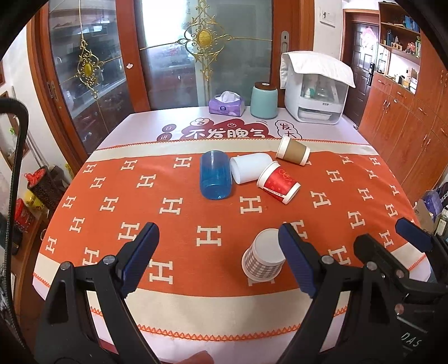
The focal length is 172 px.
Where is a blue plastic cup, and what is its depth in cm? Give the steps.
Pixel: (215, 175)
Opposite edges: (199, 175), (231, 175)
Size in pixels = 231 − 199 = 32 px
Real size ≈ 7.1 cm
Depth = focal length × real size ÷ size in pixels = 172 × 7.1 ÷ 32 = 38.2 cm
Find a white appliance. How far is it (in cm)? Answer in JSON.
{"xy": [316, 87], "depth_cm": 55.3}
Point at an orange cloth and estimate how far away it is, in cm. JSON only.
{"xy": [182, 224], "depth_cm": 34.3}
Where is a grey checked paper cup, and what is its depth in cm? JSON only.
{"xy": [263, 259], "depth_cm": 20.6}
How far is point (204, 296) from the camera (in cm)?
23.7
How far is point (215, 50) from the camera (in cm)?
62.3
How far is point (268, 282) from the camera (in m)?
0.25
